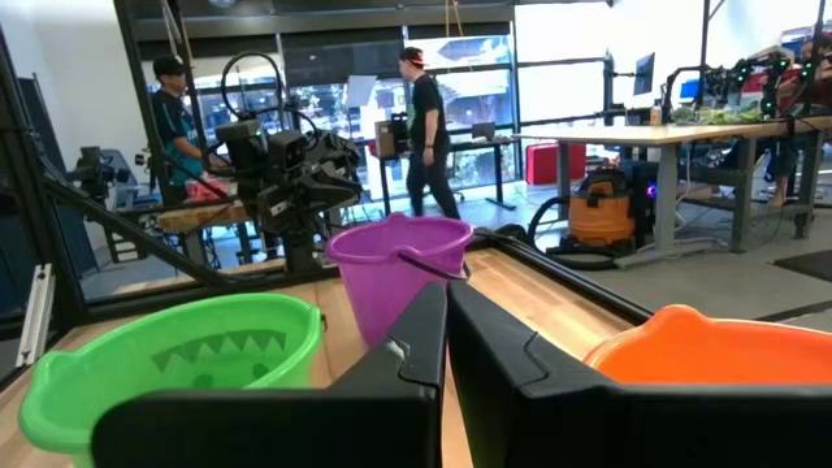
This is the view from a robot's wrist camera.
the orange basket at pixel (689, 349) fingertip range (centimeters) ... 19.1
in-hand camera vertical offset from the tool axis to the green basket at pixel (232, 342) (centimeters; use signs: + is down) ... 15.0
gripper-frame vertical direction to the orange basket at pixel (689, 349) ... down
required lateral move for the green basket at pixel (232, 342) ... left
